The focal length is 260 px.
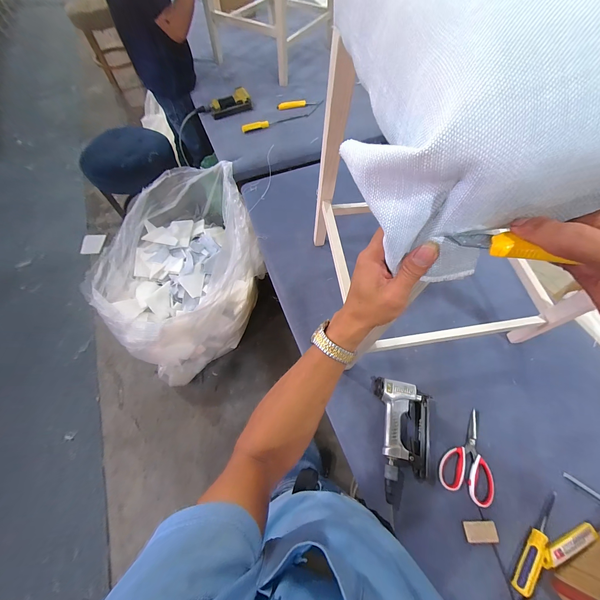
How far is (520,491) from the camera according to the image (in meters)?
0.58

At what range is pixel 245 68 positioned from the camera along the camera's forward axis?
4.392 feet

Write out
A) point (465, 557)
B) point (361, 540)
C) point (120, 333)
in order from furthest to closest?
1. point (120, 333)
2. point (465, 557)
3. point (361, 540)

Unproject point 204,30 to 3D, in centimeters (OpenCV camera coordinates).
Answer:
(-48.3, -135.8, 131.4)

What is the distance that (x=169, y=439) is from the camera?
1.33 metres

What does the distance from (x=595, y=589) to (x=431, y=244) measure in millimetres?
766

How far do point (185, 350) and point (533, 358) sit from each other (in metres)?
1.29

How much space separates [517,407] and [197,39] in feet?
6.62

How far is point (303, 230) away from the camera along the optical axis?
0.93 metres

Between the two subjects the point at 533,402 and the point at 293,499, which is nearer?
the point at 293,499

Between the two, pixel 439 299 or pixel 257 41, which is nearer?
pixel 439 299

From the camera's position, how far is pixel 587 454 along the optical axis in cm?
61.7

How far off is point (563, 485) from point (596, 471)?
4.09 inches

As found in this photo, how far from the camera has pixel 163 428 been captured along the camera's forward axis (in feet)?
4.46

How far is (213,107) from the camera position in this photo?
1.17m

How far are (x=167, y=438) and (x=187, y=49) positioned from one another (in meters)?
1.91

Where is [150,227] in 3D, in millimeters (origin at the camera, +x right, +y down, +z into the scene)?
(-785, -379, 1373)

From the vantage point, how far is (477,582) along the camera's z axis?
0.51m

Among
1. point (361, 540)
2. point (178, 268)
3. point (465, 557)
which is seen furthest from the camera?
point (178, 268)

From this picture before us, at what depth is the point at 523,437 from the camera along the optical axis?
2.080 ft

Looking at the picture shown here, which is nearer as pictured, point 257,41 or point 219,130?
point 219,130

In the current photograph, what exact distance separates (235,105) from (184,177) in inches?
16.14

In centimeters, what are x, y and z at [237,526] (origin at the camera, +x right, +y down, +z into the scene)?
(-5.5, 19.9, 22.9)
